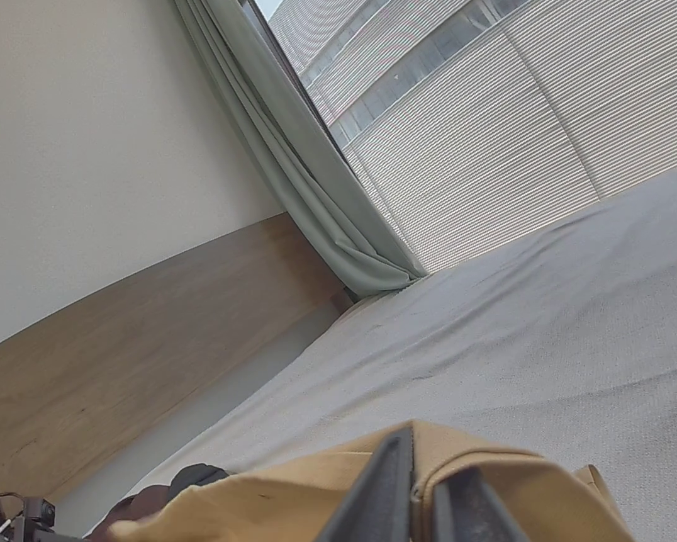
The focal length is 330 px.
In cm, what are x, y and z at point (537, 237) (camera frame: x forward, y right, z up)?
(70.9, 49.3, 8.4)

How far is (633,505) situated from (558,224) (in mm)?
750

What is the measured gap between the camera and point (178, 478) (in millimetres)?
466

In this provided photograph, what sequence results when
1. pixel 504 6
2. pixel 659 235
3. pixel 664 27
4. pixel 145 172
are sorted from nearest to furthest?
pixel 659 235 < pixel 664 27 < pixel 504 6 < pixel 145 172

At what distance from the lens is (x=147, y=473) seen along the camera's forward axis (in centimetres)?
74.5

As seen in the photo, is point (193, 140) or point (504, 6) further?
point (193, 140)

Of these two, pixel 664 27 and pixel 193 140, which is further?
pixel 193 140

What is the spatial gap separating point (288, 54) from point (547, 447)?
1603mm

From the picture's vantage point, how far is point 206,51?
123.5cm

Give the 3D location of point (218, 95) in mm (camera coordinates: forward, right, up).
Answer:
(1317, -552, 748)

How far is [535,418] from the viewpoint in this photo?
0.752 feet

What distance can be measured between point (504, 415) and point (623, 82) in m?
0.942

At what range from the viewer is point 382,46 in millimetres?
1044

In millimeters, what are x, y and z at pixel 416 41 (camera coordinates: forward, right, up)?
(945, 233, 789)

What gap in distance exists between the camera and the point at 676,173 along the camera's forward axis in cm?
45.0

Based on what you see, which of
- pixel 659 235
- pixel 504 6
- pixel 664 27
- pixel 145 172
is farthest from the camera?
pixel 145 172

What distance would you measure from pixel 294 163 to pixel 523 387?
3.556ft

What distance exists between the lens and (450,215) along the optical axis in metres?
1.061

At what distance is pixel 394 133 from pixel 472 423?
1062 millimetres

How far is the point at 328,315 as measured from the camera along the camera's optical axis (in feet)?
4.157

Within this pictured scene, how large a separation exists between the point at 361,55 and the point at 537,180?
816mm

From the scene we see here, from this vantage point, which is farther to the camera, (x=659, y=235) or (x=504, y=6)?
(x=504, y=6)

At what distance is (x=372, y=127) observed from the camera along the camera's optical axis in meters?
1.177
